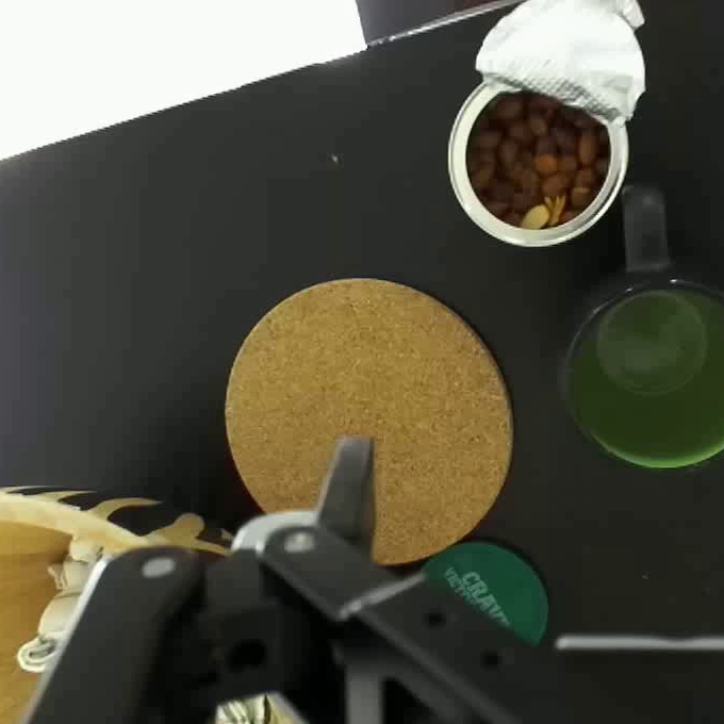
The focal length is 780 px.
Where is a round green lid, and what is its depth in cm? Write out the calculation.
Location: (493, 578)
Edges: (446, 549), (546, 614)
Size in the image = √((546 − 446)² + (614 − 549)²) = 119 px
Actual size ≈ 7.5 cm
Depth = focal length × actual size / size in the image = 780 × 7.5 / 119 = 49.2 cm
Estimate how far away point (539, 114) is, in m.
0.402
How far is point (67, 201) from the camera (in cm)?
50.0
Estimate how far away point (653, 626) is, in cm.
48.6
